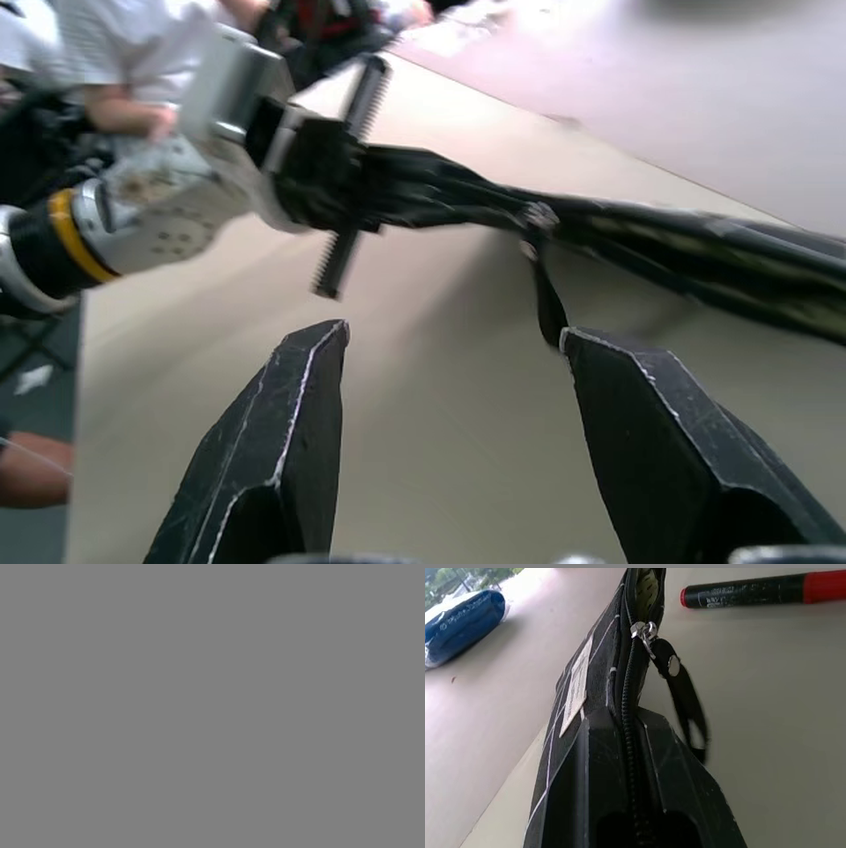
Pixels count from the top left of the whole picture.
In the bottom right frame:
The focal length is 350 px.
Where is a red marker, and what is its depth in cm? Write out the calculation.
Pixel: (775, 587)
Edge pixels: (775, 575), (778, 604)
Apparent size = √((778 - 775)² + (604 - 575)²) = 29 px
Physical size ≈ 1.9 cm
Depth = focal length × physical size / apparent size = 350 × 1.9 / 29 = 22.9 cm
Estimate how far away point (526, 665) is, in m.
0.34
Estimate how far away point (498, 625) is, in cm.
48.4
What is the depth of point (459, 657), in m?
0.46
